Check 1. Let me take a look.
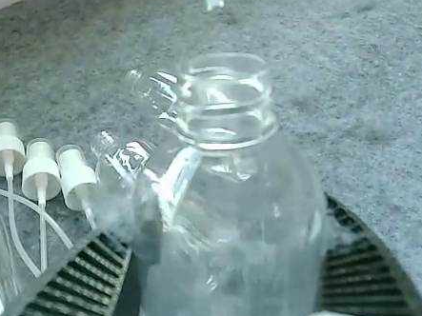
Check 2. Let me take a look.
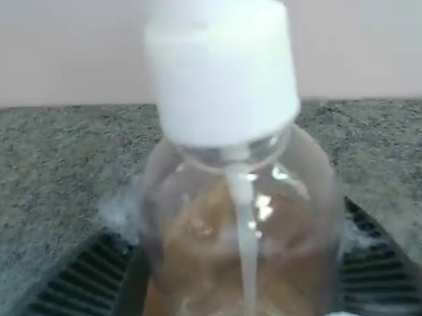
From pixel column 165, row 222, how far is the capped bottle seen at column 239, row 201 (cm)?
2.1

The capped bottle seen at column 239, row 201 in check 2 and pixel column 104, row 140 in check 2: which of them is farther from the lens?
pixel column 104, row 140 in check 2

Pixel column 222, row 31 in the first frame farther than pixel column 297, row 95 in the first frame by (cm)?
7.5

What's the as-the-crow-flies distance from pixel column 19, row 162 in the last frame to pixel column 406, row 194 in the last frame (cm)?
19.1

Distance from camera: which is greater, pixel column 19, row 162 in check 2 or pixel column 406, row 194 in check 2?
pixel column 19, row 162 in check 2

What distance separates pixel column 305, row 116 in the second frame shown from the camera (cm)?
22.9

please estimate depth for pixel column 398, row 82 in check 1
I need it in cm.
33.9

